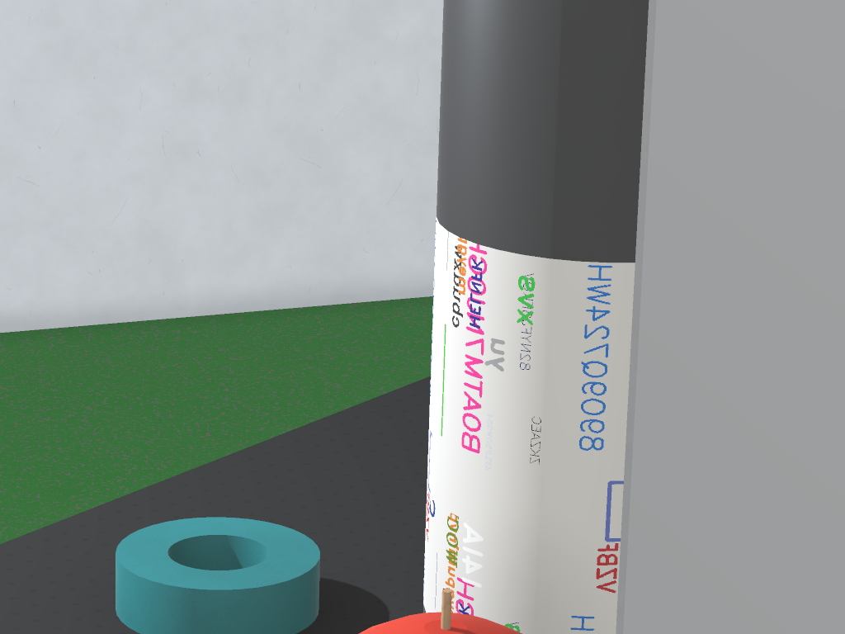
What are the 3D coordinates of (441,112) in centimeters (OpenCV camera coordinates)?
(0.5, -5.6, 85.4)

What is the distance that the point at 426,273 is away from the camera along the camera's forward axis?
12.143ft

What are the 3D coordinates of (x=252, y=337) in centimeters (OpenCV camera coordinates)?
(-19.2, 2.3, 352.9)

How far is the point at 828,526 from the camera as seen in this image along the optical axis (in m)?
0.684

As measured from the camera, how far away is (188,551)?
3.298 feet

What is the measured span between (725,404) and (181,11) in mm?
2848

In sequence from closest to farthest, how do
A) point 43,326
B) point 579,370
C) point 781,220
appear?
1. point 781,220
2. point 579,370
3. point 43,326

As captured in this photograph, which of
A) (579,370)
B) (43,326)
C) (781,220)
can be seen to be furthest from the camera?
(43,326)

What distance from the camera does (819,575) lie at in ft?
2.255

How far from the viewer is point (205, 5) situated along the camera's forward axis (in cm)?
350.2

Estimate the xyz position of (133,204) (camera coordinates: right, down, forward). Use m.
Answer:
(-0.328, -0.128, 3.534)

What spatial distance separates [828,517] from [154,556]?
35.1 cm

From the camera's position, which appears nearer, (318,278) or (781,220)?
(781,220)

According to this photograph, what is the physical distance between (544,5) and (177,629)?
260mm

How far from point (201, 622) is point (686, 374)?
31.2 cm

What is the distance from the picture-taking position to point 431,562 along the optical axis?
885 mm

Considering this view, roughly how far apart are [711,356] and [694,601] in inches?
2.28

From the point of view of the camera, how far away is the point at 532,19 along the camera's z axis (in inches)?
32.02

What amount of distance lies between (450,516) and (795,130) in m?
0.236

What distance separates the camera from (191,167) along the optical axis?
11.644 ft

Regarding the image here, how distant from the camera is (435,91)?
143.31 inches

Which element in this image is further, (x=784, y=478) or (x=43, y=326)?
(x=43, y=326)

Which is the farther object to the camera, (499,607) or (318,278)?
(318,278)
